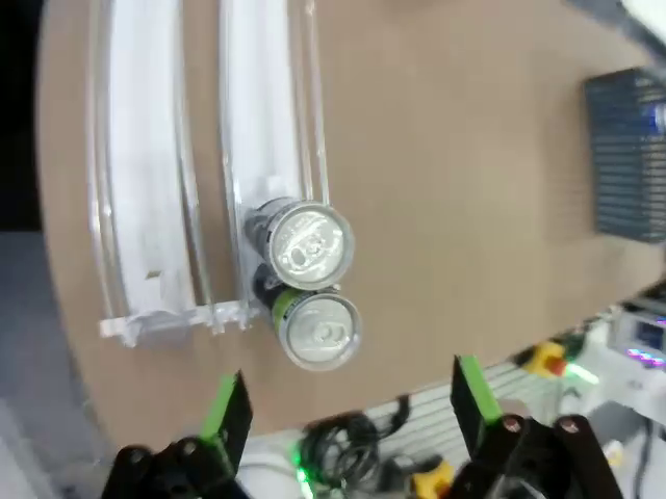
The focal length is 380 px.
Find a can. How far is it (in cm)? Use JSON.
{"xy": [302, 238], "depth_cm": 23.1}
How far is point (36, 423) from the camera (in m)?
1.084
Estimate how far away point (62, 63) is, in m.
0.270
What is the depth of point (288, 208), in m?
0.237
